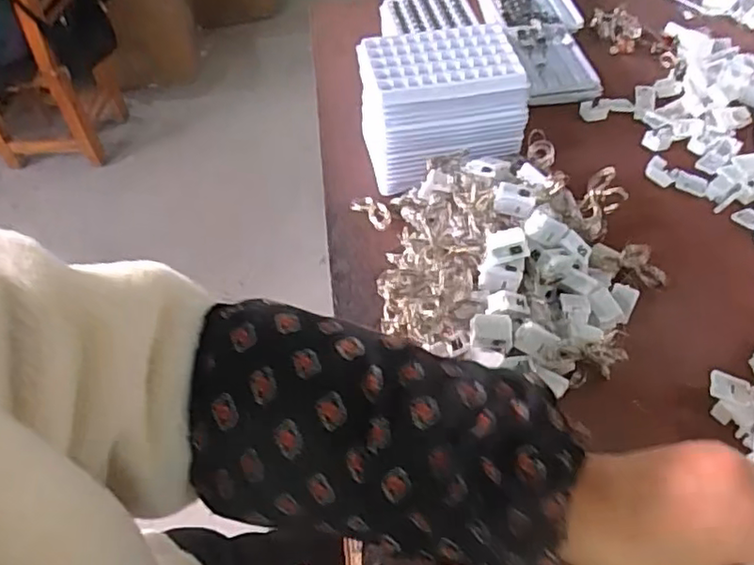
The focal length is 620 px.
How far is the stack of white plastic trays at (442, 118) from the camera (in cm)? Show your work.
Edges: (406, 33), (406, 192)
Real span: about 14.1 cm
Span in the image = 192 - 33 = 159 px
Distance from the camera = focal length * real span / span in the image = 620 * 14.1 / 159 = 55.0 cm
